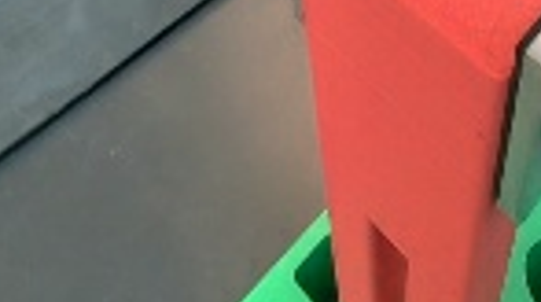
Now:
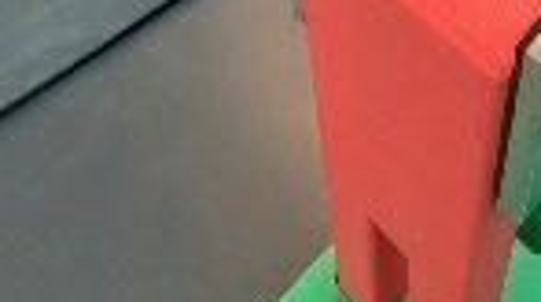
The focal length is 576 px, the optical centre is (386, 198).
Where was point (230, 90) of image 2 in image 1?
[209, 114]
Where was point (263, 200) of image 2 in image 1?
[238, 214]
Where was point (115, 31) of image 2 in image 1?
[104, 66]
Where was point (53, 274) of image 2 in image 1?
[50, 290]
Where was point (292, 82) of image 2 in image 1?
[266, 104]
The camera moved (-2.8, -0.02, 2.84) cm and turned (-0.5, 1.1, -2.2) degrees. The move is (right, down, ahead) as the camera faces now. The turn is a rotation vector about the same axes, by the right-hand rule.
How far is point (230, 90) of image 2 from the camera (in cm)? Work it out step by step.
In image 1: (209, 114)
Lens distortion: small, but non-square pixels can throw off triangulation
Estimated depth ≈ 35.0 cm
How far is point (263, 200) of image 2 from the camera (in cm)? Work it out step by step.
In image 1: (238, 214)
Lens distortion: small
With the camera's turn undone = (238, 214) rotated by (0.5, -1.1, 2.2) degrees = (226, 203)
Parallax in x = 226 − 263 = -37 px
Pixels from centre = 226 − 386 = -160 px
Depth = (focal length × move right − pixels from centre × move ahead) ÷ parallax = (576 × (-2.8) − (-160) × 2.84) ÷ (-37) = (-1612.8 − (-454.4)) ÷ (-37) = -1158.4 ÷ (-37) = 31.3 cm
